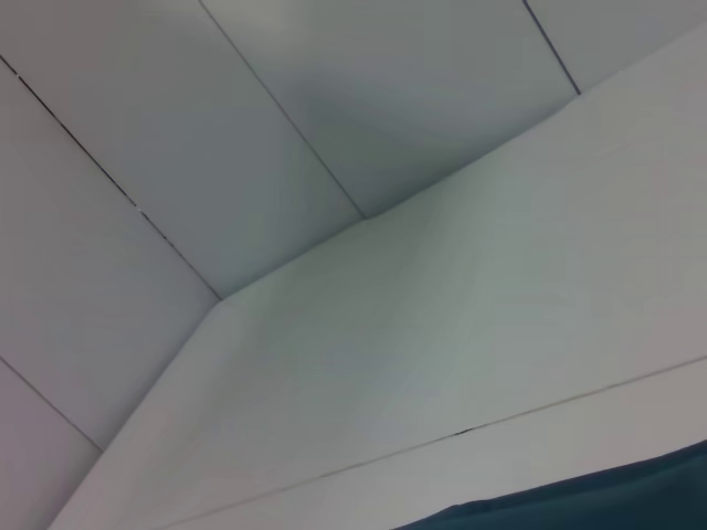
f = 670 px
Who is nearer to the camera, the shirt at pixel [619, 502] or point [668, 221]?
The shirt at pixel [619, 502]
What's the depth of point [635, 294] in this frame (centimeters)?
Approx. 49.4 centimeters
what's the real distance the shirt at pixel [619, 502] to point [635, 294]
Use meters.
Approx. 0.189 meters
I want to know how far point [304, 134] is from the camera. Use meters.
Approx. 1.047 meters
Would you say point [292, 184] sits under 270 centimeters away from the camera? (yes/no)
Yes
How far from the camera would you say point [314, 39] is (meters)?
Approx. 0.958 meters
